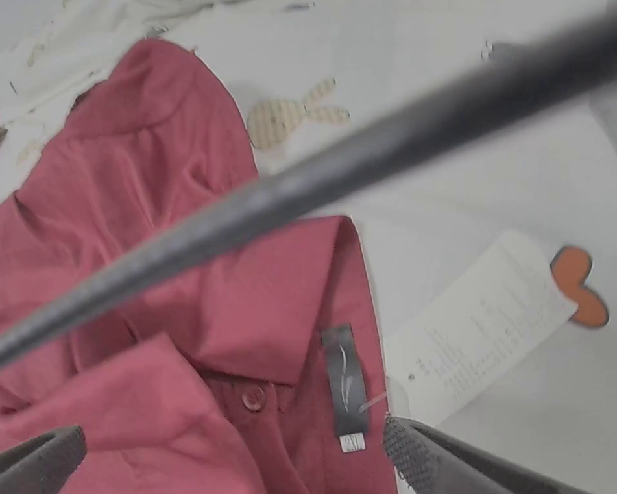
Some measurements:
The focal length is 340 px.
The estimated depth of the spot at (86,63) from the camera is 0.457m.
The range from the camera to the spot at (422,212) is 0.190m.
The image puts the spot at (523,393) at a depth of 0.137m.
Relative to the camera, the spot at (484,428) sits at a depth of 0.135m.
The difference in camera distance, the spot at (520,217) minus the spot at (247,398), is 0.024m.
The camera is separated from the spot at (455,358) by 0.151m.
